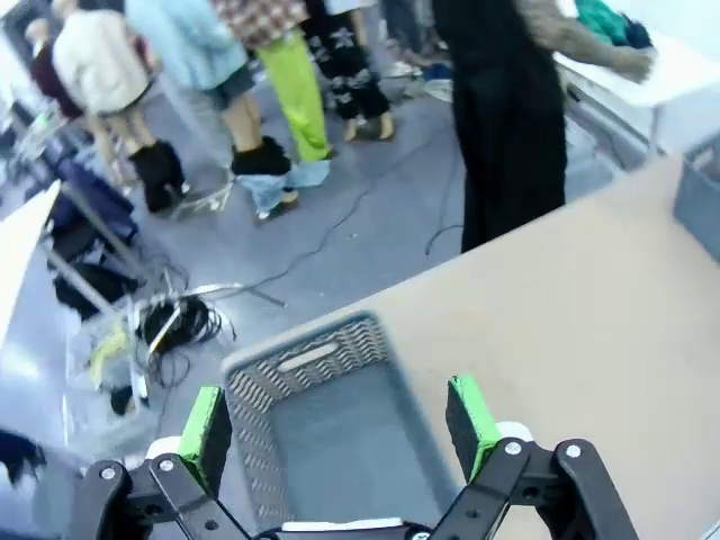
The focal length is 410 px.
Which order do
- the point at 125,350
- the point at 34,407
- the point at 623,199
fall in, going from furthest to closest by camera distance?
the point at 34,407
the point at 125,350
the point at 623,199

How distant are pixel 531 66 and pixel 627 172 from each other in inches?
63.28

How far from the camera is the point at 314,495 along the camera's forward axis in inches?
19.13

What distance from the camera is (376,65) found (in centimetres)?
303.1

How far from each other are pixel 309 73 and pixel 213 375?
1655 millimetres

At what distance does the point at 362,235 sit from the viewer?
202.9 cm

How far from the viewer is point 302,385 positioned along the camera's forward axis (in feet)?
1.88

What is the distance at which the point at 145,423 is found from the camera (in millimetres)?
1582

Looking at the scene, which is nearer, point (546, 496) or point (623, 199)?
point (546, 496)

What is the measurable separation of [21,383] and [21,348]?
14.96 inches

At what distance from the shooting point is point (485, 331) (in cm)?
57.9

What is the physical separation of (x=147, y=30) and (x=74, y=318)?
2.08 metres

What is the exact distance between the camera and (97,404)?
1798mm

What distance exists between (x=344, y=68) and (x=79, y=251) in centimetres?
192.8

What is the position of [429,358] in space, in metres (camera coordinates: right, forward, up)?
(0.100, 0.578, -0.124)

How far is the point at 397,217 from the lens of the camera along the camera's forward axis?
80.64 inches

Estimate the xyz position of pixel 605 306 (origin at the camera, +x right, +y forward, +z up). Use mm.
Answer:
(375, 544, -52)

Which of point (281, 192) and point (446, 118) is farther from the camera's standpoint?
point (446, 118)

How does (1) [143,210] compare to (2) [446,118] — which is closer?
(2) [446,118]

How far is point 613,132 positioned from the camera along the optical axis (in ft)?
6.69

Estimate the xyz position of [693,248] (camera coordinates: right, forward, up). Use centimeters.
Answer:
(58.9, 54.7, 4.4)

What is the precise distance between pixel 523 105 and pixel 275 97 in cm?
291.4

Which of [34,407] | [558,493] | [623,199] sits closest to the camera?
[558,493]
